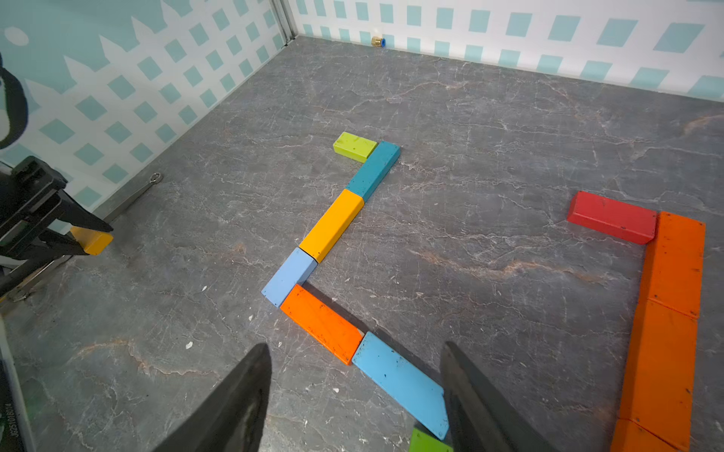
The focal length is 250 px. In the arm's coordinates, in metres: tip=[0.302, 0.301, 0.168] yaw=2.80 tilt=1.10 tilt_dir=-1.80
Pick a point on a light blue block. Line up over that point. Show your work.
Light blue block: pixel (399, 381)
Going straight down, the gripper lands at: (391, 391)
Gap right in the picture ≈ 0.007 m
Gap up in the picture ≈ 0.007 m
Picture right, in the arm's axes = (cos(yaw), sin(yaw)) = (cos(2.80), sin(2.80)) = (-0.942, 0.335)
Picture up, in the arm's axes = (-sin(yaw), cos(yaw)) = (-0.335, -0.942)
Move = gap right * picture right + gap up * picture up = 0.007 * (-0.942, 0.335) + 0.007 * (-0.335, -0.942) = (-0.009, -0.004) m
New position = tip + move = (0.302, 0.301) + (-0.009, -0.004) = (0.293, 0.297) m
Length of the move = sqrt((-0.009)^2 + (-0.004)^2) = 0.010 m
Lined up before the move (within 0.02 m)? 0.010 < 0.02, so yes
